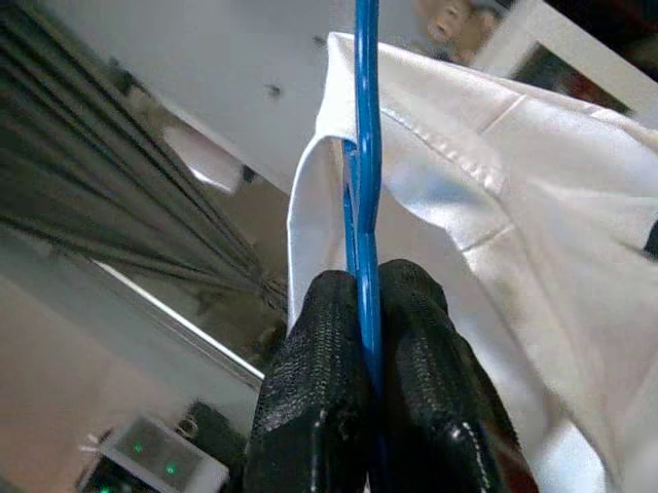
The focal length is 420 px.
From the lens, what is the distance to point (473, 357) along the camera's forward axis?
6.4cm

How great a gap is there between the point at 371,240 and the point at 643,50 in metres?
1.092

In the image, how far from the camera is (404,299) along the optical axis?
0.075 metres

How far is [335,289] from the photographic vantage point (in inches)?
3.06

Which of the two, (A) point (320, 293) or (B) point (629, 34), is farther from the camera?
(B) point (629, 34)

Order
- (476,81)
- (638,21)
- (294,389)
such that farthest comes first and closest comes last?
1. (638,21)
2. (476,81)
3. (294,389)

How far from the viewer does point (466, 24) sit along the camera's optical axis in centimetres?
104.8

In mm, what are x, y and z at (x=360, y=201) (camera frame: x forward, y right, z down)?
(80, 6, -8)

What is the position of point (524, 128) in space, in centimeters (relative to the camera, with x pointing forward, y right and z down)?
(22.7, 10.9, -6.3)

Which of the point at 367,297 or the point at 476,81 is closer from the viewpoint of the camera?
the point at 367,297

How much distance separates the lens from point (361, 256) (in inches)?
3.06

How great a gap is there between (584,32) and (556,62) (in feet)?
0.233

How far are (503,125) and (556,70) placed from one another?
0.828m

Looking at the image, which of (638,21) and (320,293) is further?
(638,21)

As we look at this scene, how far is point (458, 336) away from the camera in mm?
67

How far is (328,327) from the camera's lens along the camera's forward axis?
0.220 ft

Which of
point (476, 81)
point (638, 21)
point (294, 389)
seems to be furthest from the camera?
point (638, 21)

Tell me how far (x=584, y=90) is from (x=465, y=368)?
1.044 meters

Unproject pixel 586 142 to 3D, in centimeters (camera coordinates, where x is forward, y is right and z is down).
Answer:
(23.3, 14.7, -5.7)

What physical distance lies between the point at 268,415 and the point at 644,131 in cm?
28.2

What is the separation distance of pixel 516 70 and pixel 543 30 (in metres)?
0.089

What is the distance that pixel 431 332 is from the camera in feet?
0.217

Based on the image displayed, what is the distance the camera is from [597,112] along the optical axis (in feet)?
0.813
